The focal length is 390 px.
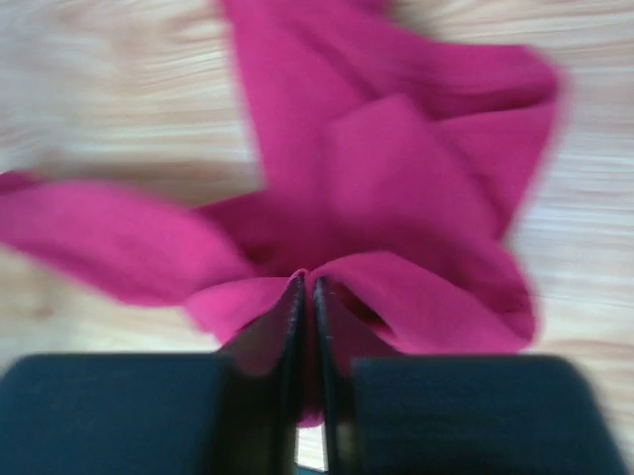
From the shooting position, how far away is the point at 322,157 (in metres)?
0.236

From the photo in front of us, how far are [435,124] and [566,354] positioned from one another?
0.547ft

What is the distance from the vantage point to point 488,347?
0.676 ft

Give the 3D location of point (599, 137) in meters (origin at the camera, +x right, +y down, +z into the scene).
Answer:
(0.149, -0.051, 0.197)

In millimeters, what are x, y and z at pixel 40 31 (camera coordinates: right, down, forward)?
(-205, -154, 285)

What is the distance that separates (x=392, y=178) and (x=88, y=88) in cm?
23.9

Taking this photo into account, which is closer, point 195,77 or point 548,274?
point 548,274

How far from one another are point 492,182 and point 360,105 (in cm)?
8.6

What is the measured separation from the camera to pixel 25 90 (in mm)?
308

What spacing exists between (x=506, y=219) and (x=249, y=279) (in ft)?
0.548

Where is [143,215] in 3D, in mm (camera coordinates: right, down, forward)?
(-123, -15, 278)

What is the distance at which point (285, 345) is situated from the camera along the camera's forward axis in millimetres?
83

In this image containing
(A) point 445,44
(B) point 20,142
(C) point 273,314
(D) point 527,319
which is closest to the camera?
(C) point 273,314

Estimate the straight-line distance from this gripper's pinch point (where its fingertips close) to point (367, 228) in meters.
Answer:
0.098

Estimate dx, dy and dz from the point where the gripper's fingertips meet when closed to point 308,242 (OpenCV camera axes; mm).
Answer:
(-2, -15, 110)

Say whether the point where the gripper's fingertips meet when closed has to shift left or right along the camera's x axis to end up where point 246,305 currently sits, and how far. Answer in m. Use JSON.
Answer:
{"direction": "left", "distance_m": 0.044}

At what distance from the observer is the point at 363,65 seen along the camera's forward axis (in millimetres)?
213

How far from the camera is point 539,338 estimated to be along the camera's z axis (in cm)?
24.0

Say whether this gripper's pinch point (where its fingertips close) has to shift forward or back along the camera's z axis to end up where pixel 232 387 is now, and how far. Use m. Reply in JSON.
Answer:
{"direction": "back", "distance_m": 0.107}

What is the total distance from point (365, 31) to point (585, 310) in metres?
0.206

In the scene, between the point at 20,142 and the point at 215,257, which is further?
the point at 20,142

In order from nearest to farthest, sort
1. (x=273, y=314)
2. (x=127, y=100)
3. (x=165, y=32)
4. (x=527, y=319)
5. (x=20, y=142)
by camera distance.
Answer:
(x=273, y=314) < (x=527, y=319) < (x=165, y=32) < (x=127, y=100) < (x=20, y=142)

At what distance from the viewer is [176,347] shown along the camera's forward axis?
34.6cm

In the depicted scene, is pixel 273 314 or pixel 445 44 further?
pixel 445 44

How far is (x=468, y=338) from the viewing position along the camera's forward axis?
19.9 centimetres

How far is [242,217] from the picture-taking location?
10.59 inches
